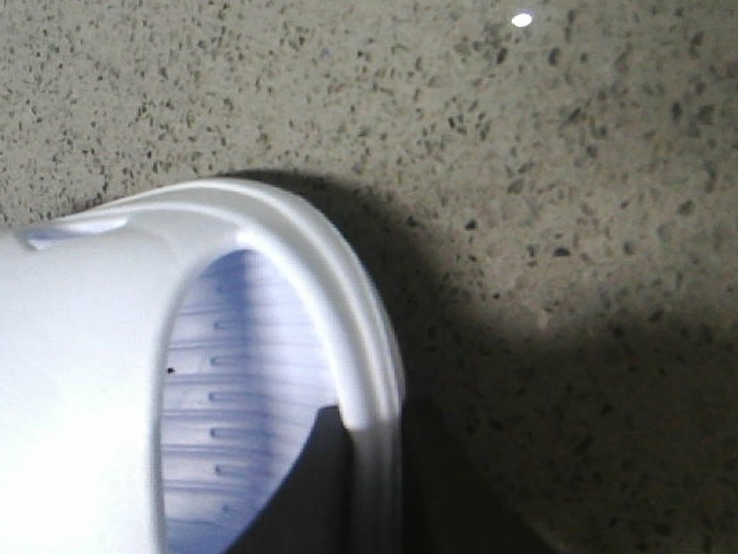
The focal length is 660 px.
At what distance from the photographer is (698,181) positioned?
11.4cm

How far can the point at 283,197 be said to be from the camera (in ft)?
0.47

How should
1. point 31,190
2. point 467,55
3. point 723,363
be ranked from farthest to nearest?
point 31,190 → point 467,55 → point 723,363

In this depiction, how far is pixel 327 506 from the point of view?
0.08 meters

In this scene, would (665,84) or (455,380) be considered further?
(455,380)

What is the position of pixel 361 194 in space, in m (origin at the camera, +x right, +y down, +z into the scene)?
(-0.002, -0.019, 0.150)

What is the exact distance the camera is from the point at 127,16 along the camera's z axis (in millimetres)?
193

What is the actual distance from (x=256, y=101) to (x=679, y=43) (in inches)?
3.84

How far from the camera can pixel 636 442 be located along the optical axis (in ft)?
0.39

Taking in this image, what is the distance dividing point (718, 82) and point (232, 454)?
125mm

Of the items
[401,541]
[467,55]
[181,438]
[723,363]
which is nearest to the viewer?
[401,541]

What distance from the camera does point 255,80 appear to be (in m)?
0.17

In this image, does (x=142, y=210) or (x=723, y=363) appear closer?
(x=723, y=363)

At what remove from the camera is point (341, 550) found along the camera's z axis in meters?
0.07

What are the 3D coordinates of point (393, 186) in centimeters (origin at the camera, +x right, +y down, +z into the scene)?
(0.6, -2.0, 14.6)

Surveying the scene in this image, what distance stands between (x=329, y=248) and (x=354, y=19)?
6.0 cm

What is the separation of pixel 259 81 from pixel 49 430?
0.09 metres

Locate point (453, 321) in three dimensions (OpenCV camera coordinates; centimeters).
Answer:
(1.8, 0.9, 13.8)

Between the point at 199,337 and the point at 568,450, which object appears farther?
the point at 199,337

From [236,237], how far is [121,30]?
102 mm

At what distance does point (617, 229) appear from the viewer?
121 millimetres

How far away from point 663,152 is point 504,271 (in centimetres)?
3.6

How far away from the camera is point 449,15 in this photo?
13.9cm
